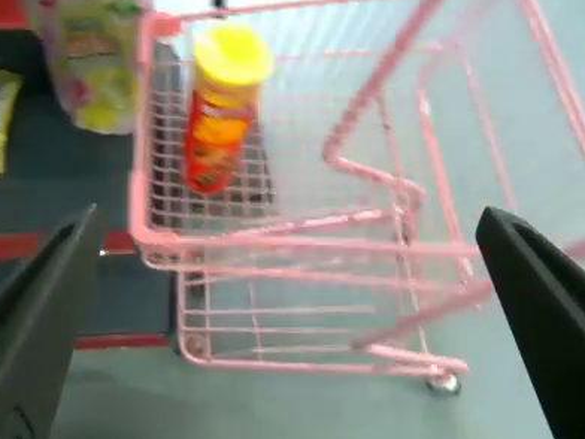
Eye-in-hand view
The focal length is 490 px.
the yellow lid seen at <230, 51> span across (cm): 6.9
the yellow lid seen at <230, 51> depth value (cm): 43.9
